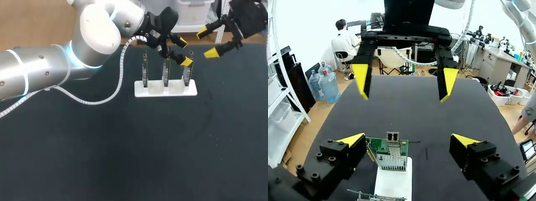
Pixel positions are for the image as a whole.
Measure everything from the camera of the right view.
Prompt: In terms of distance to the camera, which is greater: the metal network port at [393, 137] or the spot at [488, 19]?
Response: spot at [488, 19]

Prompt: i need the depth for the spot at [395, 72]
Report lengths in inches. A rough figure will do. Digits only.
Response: 76

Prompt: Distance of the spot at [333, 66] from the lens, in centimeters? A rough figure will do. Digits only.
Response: 236

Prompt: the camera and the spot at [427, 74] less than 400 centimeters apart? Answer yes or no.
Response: yes

